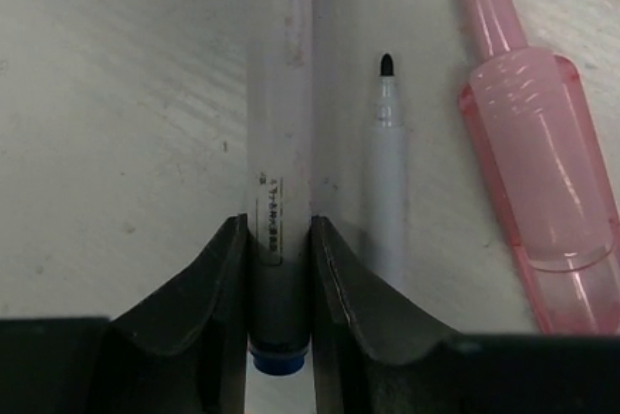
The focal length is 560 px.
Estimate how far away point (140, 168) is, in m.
0.161
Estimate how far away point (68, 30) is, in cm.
15.9
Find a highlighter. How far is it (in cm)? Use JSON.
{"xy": [524, 107], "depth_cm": 12.4}
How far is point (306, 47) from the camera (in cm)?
11.5
